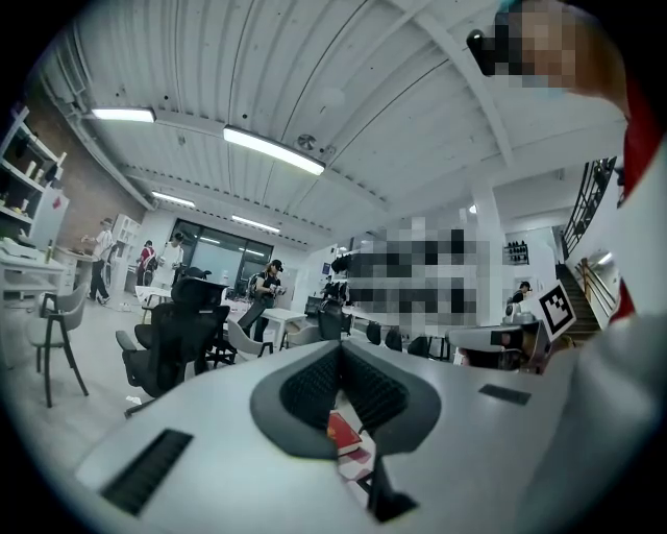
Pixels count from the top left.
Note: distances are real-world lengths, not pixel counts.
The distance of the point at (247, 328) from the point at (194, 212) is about 4.46 m.
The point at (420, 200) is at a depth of 2.17 m.
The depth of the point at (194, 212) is 3.65 m.
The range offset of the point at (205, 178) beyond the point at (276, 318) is 0.34 m.
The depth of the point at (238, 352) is 1.31 m.
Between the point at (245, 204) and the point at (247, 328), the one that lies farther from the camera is the point at (245, 204).
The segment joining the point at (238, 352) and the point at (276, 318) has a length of 0.78 m.
